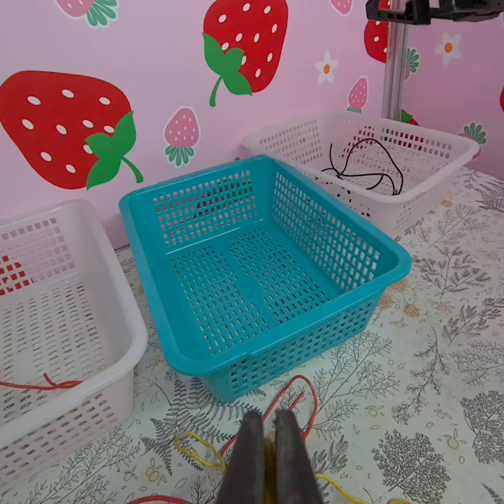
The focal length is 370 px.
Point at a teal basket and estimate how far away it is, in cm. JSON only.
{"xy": [266, 269], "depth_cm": 55.1}
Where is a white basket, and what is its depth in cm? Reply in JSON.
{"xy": [16, 297], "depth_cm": 53.7}
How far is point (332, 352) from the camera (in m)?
0.43
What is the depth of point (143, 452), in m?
0.35
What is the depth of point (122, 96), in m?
0.58
